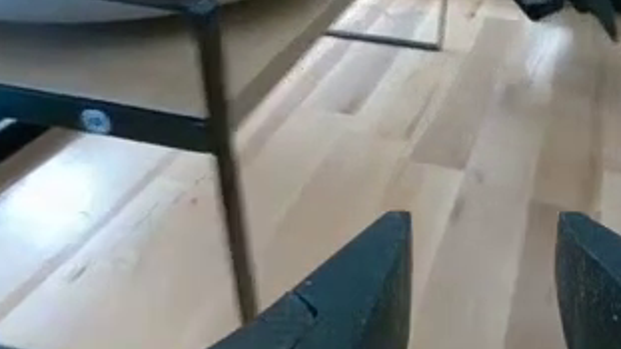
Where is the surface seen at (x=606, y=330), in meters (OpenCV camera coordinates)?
(0.037, 0.020, 0.078)

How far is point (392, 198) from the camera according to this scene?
38.7cm

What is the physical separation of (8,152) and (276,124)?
16.4cm

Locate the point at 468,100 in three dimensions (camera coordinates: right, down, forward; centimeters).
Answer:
(12.1, -5.7, 48.6)

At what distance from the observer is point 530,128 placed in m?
0.448

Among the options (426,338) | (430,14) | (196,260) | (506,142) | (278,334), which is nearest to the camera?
(278,334)

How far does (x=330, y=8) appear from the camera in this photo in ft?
0.899

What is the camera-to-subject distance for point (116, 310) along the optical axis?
1.069 ft

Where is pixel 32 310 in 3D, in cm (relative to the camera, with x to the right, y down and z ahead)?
(-12.4, 6.1, 32.9)

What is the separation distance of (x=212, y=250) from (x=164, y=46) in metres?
0.163

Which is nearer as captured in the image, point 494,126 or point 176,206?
point 176,206

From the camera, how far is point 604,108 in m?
0.468

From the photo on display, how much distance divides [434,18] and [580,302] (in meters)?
0.575

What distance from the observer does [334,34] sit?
598mm

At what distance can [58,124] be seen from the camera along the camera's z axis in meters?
0.202

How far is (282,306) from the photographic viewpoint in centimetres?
7.4

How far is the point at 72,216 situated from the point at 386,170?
0.180 meters

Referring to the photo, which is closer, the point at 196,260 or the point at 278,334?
the point at 278,334

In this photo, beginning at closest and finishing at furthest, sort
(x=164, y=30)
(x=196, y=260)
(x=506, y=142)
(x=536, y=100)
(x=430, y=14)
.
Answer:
(x=164, y=30) < (x=196, y=260) < (x=506, y=142) < (x=536, y=100) < (x=430, y=14)

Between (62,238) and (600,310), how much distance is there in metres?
0.334

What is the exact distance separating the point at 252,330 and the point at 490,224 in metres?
0.313

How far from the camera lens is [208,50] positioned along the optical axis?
6.77 inches

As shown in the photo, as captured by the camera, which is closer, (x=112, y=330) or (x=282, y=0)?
(x=282, y=0)
